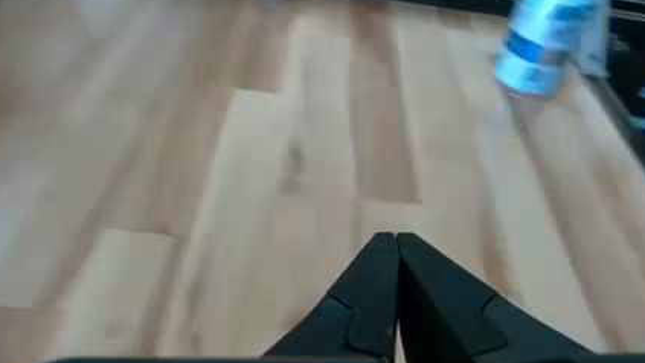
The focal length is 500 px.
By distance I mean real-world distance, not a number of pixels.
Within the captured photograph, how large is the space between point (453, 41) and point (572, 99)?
0.411 feet

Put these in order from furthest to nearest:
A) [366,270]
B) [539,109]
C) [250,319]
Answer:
[539,109]
[250,319]
[366,270]

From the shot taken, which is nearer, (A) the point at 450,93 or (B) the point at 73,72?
(B) the point at 73,72

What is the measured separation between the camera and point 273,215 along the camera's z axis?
0.29m

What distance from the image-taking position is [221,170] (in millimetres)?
312

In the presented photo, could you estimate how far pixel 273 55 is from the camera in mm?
417

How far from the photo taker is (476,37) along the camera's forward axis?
1.609 ft

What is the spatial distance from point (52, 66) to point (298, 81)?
180mm

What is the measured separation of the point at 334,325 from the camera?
65 millimetres

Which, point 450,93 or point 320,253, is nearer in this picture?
point 320,253

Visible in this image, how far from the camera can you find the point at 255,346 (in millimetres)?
230

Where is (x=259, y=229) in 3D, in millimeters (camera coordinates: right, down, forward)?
(-34, 27, 280)

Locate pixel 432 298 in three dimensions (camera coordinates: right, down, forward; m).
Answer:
(0.017, 0.018, 0.074)

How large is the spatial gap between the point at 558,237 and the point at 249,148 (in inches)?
8.10

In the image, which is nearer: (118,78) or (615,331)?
(615,331)

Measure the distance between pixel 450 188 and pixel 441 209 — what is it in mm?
22

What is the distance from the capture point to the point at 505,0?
1.729ft

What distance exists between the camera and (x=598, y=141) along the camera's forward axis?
15.01 inches

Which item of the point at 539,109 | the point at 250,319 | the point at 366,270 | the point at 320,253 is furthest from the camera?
the point at 539,109

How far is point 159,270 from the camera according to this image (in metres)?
0.25

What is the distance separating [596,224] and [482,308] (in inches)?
11.44

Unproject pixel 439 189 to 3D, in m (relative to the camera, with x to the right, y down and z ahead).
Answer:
(0.077, 0.005, 0.321)

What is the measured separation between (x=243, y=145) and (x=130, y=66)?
4.90 inches
